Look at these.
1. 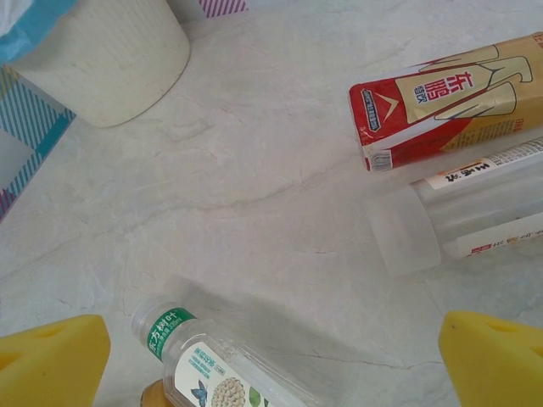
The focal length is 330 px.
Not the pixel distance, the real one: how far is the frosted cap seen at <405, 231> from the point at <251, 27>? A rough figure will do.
42 centimetres

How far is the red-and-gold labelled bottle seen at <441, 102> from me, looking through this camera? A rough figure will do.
23 centimetres

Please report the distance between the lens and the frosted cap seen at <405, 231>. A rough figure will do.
21 centimetres

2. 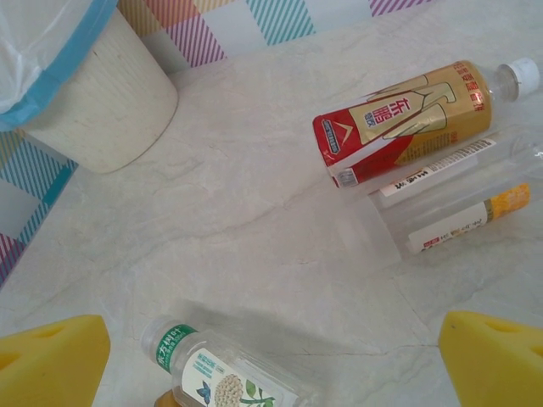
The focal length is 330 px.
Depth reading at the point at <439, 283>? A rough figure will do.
25 centimetres

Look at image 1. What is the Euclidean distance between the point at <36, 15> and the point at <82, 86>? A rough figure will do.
10 centimetres

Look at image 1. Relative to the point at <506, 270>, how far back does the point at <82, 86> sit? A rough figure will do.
22 centimetres

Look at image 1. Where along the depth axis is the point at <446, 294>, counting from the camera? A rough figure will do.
23 centimetres

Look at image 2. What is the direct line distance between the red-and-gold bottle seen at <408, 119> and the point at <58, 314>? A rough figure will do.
48 centimetres

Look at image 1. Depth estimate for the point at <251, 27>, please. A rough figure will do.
50 centimetres

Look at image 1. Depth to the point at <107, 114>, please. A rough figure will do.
49 centimetres

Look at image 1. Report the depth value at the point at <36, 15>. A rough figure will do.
34 centimetres

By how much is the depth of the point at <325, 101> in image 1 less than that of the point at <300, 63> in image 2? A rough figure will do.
12 centimetres

